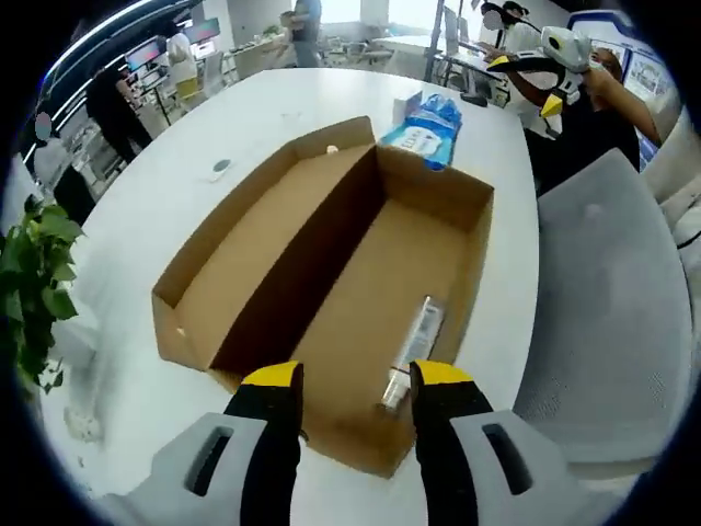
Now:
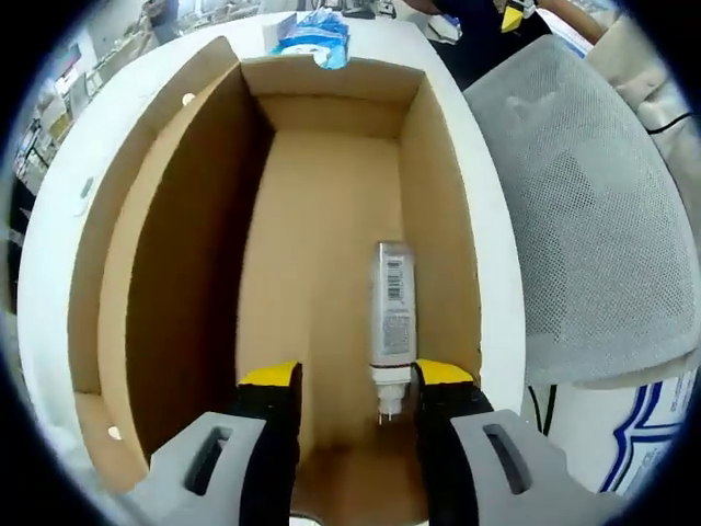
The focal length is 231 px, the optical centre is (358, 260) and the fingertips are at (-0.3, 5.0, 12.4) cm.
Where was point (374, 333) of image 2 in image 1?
[402, 349]
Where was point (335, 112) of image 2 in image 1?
[431, 200]
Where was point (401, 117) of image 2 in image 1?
[476, 215]
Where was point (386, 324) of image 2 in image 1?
[411, 346]
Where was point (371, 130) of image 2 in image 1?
[452, 220]
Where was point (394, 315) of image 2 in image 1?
[418, 341]
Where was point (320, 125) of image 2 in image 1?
[418, 205]
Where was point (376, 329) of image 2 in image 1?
[404, 347]
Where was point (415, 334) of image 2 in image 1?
[427, 357]
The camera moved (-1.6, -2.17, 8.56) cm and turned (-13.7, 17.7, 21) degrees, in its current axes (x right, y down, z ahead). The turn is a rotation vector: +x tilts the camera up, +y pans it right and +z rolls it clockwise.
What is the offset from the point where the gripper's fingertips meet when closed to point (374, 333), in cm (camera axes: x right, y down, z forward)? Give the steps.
Same point in image 1: (402, 349)
Lens distortion: small
With the camera's turn undone = (402, 349) rotated by (13.7, -17.7, -21) degrees = (348, 282)
Shift in y = 282 - 333 = -51 px
Pixels from centre = 282 - 260 = 22 px
Depth = (focal length · move down - pixels from centre · move ahead) / shift = (231 · (-2.17) - 22 · 8.56) / (-51) = (-501.27 - 188.32) / (-51) = -689.59 / (-51) = 13.5 cm
Right of the camera = (x - centre x) · depth / focal length = (374 - 358) · 13.5 / 231 = 0.9 cm
Down from the camera = (y - centre y) · depth / focal length = (333 - 260) · 13.5 / 231 = 4.3 cm
From the fingertips = (right, down, depth) - fingertips = (0.9, 4.3, 13.5) - (-0.3, 5.0, 12.4) = (1.2, -0.7, 1.1) cm
Between the fingers? maybe
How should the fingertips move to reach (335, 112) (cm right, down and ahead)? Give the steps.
Same point in image 1: (431, 200)
Lens distortion: too large to triangulate
Depth by eye ≈ 17.8 cm
Right of the camera ≈ -2.0 cm
Down from the camera ≈ -13.4 cm
From the fingertips = (right, down, depth) - fingertips = (-2.0, -13.4, 17.8) - (-0.3, 5.0, 12.4) = (-1.7, -18.4, 5.4) cm
Between the fingers? no
